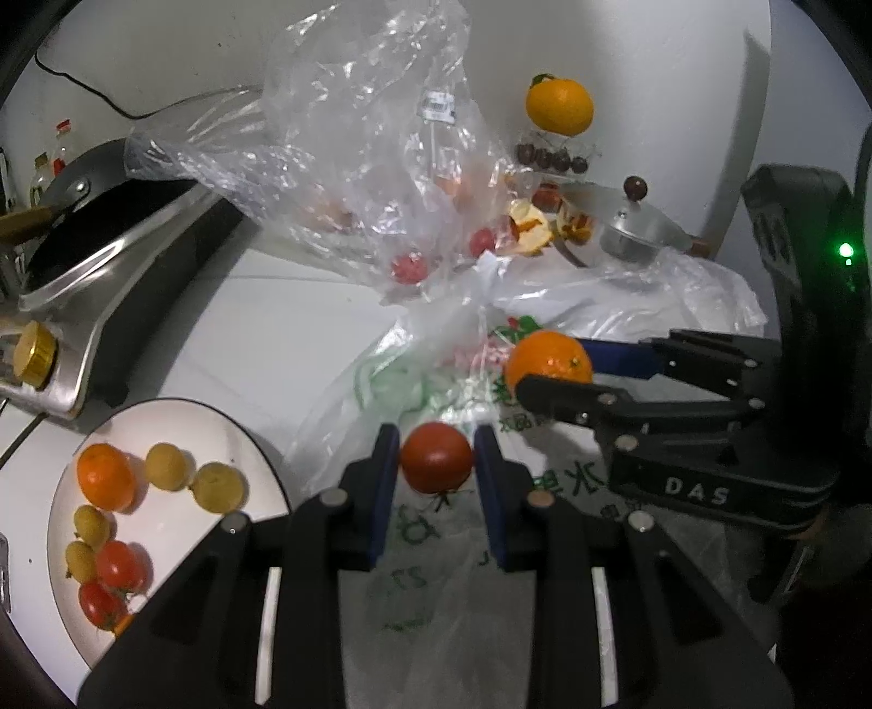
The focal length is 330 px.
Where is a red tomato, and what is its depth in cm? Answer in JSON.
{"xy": [436, 461], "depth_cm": 11.1}
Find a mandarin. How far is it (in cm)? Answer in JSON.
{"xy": [545, 355], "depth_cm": 15.5}
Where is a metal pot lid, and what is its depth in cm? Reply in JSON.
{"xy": [637, 229], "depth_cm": 27.2}
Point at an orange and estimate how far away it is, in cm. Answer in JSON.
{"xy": [558, 104], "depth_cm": 32.3}
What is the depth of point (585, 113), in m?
0.327
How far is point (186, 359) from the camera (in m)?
0.204
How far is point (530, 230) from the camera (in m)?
0.323
